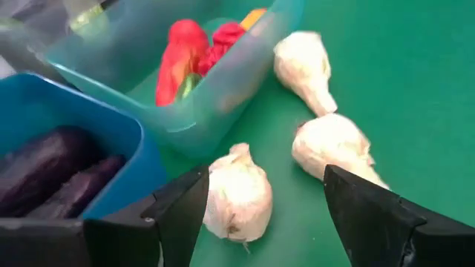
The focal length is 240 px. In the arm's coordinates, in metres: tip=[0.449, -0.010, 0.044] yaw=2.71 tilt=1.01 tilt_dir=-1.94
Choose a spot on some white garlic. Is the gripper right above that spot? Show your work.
White garlic: at (238, 211)
Where the gripper would land: (263, 195)
Gap right in the picture ≈ -0.013 m
Gap up in the picture ≈ -0.008 m
Picture right, in the arm's axes = (cos(yaw), sin(yaw)) = (cos(2.71), sin(2.71)) = (-0.908, 0.418)
Picture up, in the arm's axes = (-sin(yaw), cos(yaw)) = (-0.418, -0.908)
Move = gap right × picture right + gap up × picture up = -0.013 × (-0.908, 0.418) + (-0.008) × (-0.418, -0.908) = (0.015, 0.002) m
Goal = tip + move = (0.449, -0.010) + (0.015, 0.002) = (0.464, -0.008) m
Distance to move = √(0.015² + 0.002²) = 0.015 m
Lined up (within 0.02 m)? 0.015 < 0.02, so yes
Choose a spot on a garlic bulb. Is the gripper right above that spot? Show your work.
Garlic bulb: at (302, 69)
Where the gripper would land: (263, 195)
Gap right in the picture ≈ 0.035 m
Gap up in the picture ≈ 0.098 m
Picture right, in the arm's axes = (cos(yaw), sin(yaw)) = (cos(2.71), sin(2.71)) = (-0.908, 0.418)
Picture up, in the arm's axes = (-sin(yaw), cos(yaw)) = (-0.418, -0.908)
Move = gap right × picture right + gap up × picture up = 0.035 × (-0.908, 0.418) + 0.098 × (-0.418, -0.908) = (-0.073, -0.074) m
Goal = tip + move = (0.449, -0.010) + (-0.073, -0.074) = (0.376, -0.084) m
Distance to move = √((-0.073)² + (-0.074)²) = 0.104 m
Lined up (within 0.02 m)? 0.104 ≥ 0.02, so no
